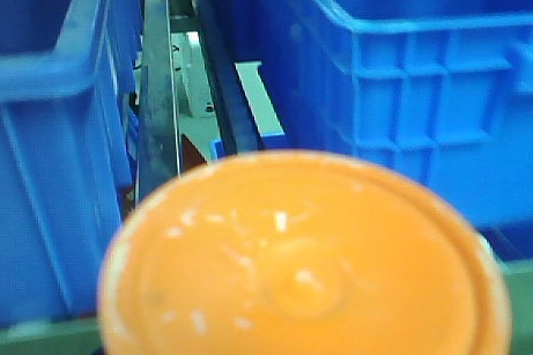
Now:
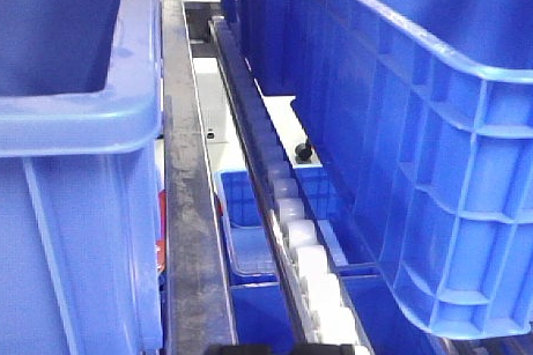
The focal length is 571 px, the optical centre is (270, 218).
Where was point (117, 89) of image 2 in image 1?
[62, 50]
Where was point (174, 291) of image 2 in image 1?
hidden
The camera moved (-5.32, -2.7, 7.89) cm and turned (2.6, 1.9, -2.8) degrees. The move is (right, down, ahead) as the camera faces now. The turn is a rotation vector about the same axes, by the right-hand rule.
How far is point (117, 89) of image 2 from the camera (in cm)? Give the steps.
Same point in image 1: (62, 50)
Lens distortion: small
With the camera's turn undone = (62, 50) rotated by (-2.6, -1.9, 2.8) degrees = (51, 66)
Disparity in x = 51 − 117 = -66 px
Pixels from centre = 51 − 270 = -219 px
Depth = (focal length × move right − pixels from centre × move ahead) / disparity = (571 × (-5.32) − (-219) × 7.89) / (-66) = (-3037.72 − (-1727.91)) / (-66) = -1309.81 / (-66) = 19.8 cm
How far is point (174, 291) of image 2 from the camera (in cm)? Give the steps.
Same point in image 1: hidden, so can't triangulate
Estimated depth ≈ 32.8 cm
